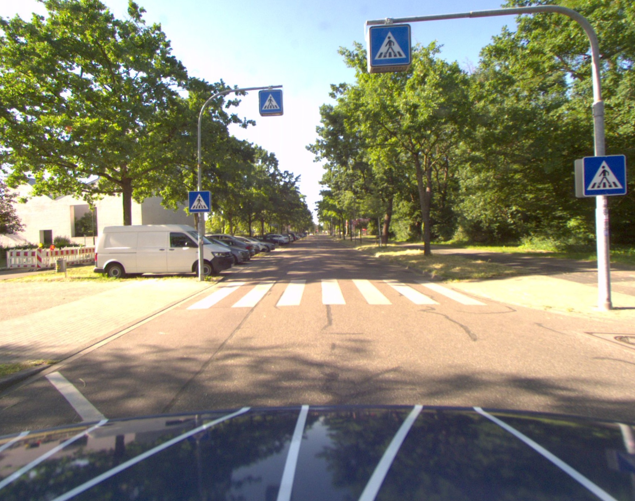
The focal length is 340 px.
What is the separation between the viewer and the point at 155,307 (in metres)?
8.20

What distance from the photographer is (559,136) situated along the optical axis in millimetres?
14913

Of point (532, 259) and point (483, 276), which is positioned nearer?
point (483, 276)

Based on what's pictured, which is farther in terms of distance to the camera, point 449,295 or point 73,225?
point 73,225

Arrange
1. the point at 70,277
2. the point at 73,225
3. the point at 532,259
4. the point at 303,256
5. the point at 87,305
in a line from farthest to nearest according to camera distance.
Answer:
the point at 73,225
the point at 303,256
the point at 532,259
the point at 70,277
the point at 87,305

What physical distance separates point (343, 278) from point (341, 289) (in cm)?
223

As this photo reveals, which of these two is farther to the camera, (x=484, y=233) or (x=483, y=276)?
(x=484, y=233)

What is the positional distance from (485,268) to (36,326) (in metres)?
13.5

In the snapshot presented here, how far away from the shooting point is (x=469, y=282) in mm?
11091

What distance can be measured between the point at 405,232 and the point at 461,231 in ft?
49.5

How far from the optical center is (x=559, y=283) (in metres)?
9.99

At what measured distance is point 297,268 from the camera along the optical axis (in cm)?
1588

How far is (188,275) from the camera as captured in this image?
40.8 ft

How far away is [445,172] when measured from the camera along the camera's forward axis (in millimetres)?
47029

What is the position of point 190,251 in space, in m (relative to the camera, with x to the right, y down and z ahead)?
(-4.80, 0.02, 12.41)

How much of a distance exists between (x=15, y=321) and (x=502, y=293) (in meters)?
11.7

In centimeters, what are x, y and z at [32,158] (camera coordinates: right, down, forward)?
(-1088, -348, 1225)

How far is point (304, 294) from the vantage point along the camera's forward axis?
9.28 metres

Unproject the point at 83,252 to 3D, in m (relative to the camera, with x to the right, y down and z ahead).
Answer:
(-14.77, 0.13, 20.64)

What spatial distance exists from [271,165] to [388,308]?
203 ft

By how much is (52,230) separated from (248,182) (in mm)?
30267

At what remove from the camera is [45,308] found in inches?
326

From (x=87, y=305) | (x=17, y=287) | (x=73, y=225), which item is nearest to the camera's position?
(x=87, y=305)
